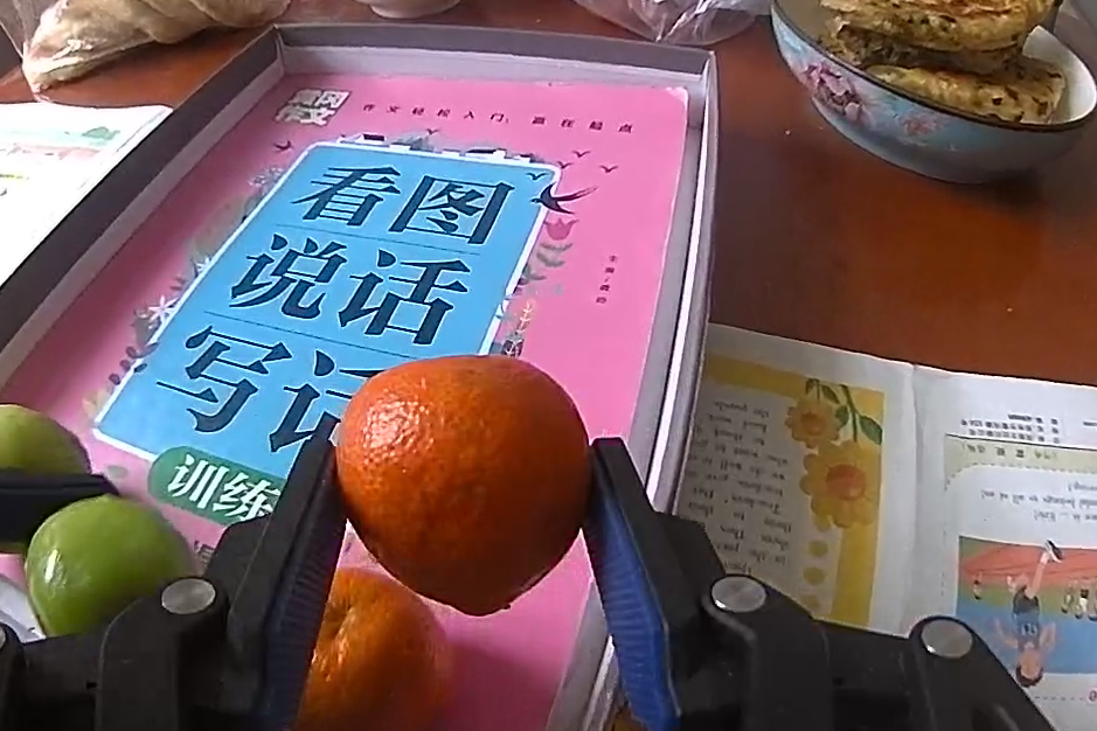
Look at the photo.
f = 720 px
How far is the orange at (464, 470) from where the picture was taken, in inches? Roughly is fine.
4

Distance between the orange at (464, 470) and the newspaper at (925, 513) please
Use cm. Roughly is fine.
16

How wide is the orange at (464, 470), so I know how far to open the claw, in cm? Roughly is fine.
4

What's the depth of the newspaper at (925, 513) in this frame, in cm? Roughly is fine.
17

